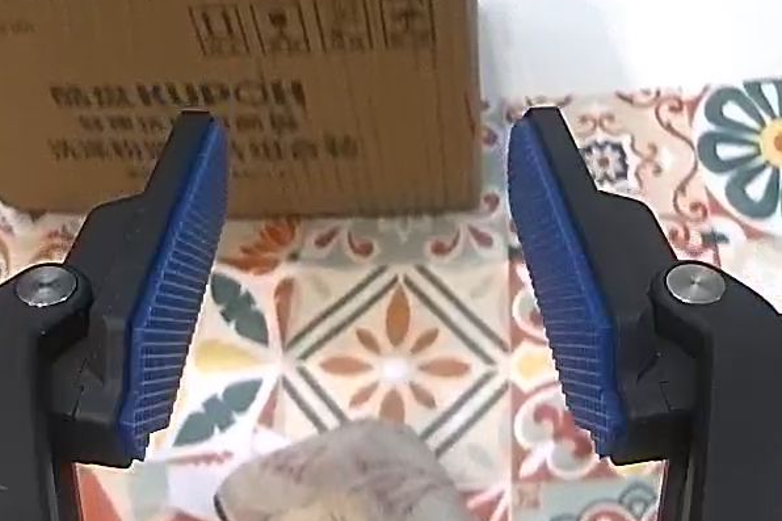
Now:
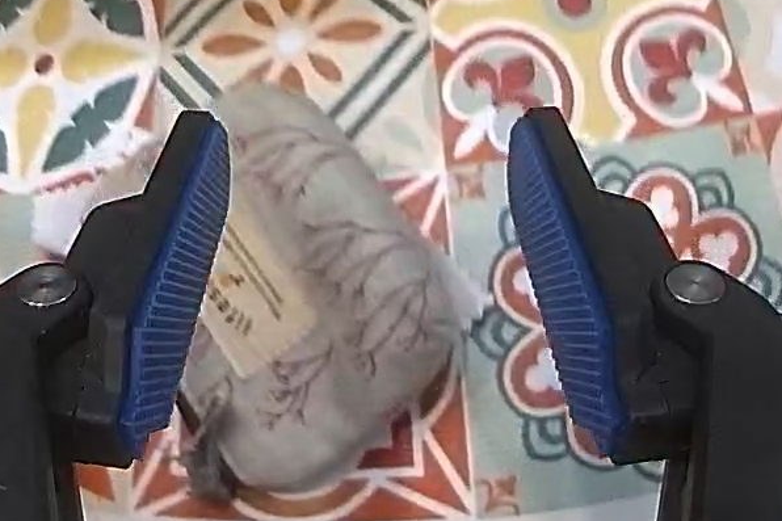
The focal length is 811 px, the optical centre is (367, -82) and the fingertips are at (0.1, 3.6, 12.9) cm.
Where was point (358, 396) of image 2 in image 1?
out of view
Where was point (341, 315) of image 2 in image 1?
out of view
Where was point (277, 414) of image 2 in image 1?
out of view
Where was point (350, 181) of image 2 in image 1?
[446, 505]
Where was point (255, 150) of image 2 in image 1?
[374, 473]
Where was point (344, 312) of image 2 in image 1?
out of view
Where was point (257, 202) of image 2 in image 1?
[369, 508]
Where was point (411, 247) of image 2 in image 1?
out of view
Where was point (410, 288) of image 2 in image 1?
out of view
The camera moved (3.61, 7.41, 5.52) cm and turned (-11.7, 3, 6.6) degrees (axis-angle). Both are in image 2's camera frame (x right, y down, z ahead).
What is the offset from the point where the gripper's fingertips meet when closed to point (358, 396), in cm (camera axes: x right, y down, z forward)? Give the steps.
Same point in image 1: out of view, so can't triangulate
Depth by eye ≈ 16.4 cm
Right of the camera ≈ -0.2 cm
Down from the camera ≈ 11.0 cm
From the fingertips = (right, down, depth) − fingertips = (-0.2, 11.0, 16.4) − (0.1, 3.6, 12.9) = (-0.3, 7.4, 3.5) cm
Would closing now pinch that exact spot? no
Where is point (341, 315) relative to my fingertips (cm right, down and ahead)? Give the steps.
Same point in image 1: out of view, so can't triangulate
Depth by eye ≈ 17.1 cm
Right of the camera ≈ -0.6 cm
Down from the camera ≈ 9.1 cm
From the fingertips = (right, down, depth) − fingertips = (-0.6, 9.1, 17.1) − (0.1, 3.6, 12.9) = (-0.7, 5.5, 4.2) cm
Would closing now pinch that exact spot? no
